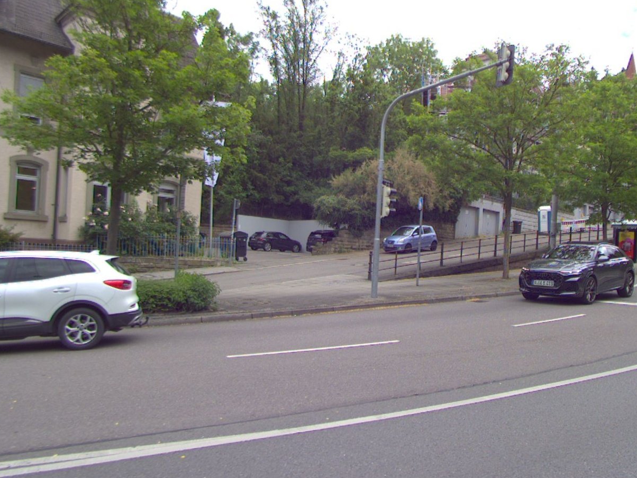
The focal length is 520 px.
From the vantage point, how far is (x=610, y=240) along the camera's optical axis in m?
33.5

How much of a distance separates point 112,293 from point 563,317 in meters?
9.17

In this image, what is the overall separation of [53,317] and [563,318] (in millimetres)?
9855

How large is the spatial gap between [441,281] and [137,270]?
37.3 feet

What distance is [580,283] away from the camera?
14218 millimetres

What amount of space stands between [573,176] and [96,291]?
2304 centimetres

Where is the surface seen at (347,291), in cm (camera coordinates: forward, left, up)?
(1541, -89, -150)

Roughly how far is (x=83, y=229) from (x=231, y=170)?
691 inches

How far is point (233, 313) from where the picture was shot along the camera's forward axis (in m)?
12.5

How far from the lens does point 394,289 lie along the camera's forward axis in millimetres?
15647

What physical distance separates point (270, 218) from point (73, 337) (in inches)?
1256

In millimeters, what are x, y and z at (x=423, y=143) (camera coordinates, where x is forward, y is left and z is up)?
(19602, -4019, 3474)

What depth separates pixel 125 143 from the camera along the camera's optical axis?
12.8 meters

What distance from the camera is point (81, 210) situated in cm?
2280

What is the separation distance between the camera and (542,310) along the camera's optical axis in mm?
12249

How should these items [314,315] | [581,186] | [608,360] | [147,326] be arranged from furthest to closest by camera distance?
[581,186], [314,315], [147,326], [608,360]

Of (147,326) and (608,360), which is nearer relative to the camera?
(608,360)

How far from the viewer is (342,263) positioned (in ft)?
75.6

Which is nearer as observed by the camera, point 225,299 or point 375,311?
point 375,311

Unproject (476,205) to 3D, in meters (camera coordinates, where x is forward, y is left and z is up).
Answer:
(38.95, -12.15, 2.44)

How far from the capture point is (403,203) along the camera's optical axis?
31.9 meters

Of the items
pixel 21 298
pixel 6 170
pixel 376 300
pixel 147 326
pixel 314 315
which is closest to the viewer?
pixel 21 298

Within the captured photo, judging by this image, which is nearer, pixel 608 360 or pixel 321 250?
pixel 608 360
